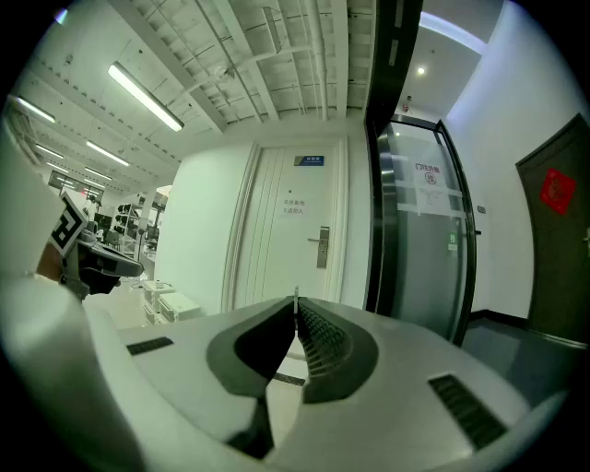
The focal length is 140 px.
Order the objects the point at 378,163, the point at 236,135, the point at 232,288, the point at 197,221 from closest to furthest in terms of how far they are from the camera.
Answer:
the point at 378,163 < the point at 232,288 < the point at 197,221 < the point at 236,135

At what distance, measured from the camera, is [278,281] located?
1.128 meters

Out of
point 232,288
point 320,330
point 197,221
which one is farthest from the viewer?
point 197,221

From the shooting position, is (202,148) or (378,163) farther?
(202,148)

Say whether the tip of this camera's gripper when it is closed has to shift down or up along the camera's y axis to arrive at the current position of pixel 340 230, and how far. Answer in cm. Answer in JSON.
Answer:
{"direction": "up", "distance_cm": 6.9}

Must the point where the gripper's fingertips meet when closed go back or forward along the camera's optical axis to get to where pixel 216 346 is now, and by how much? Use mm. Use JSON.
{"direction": "back", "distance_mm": 61}

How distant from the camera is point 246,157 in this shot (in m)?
1.457

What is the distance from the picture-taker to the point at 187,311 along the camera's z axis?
3.197ft

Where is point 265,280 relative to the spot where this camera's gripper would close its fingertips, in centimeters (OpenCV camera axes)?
(-25.9, 35.8, 104.1)

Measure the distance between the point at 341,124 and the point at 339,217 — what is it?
1181 millimetres

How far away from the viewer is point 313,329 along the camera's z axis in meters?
0.082

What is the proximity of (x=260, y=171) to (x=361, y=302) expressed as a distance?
1.577 metres

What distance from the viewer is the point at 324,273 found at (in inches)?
42.54

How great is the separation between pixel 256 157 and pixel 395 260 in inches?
65.42

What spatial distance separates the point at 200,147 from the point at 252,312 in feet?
8.547

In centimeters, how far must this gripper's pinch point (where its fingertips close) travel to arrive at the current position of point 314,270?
103.5

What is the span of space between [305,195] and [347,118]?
3.938 ft

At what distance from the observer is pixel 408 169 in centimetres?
92.0

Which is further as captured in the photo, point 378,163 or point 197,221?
point 197,221

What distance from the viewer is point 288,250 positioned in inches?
46.26

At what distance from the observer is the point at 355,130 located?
1.311 meters

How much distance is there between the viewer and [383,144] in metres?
1.015

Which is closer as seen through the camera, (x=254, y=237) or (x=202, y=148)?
(x=254, y=237)

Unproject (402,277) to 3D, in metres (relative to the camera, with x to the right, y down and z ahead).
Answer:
(0.709, 0.297, 0.786)

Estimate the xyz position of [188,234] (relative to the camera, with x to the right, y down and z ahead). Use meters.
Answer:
(-1.242, 0.019, 1.366)

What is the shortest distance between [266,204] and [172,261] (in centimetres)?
136.2

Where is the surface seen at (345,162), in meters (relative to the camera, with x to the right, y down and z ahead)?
(0.462, -0.673, 1.216)
